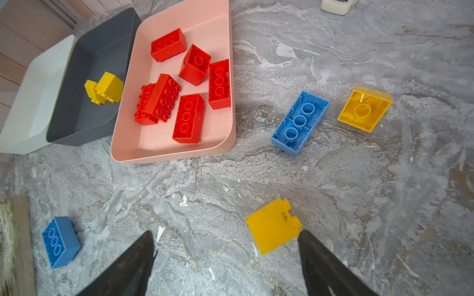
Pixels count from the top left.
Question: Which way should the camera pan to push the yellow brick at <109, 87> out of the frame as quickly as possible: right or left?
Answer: right

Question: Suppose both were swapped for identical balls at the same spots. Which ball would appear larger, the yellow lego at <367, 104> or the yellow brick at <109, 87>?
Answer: the yellow lego

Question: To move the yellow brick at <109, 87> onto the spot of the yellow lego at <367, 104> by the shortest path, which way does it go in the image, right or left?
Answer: right

